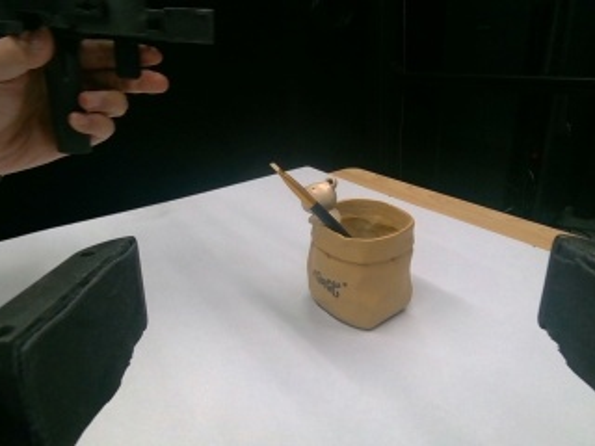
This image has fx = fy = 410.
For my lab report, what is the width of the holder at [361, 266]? 7.8 cm
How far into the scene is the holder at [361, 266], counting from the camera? 28.1 cm
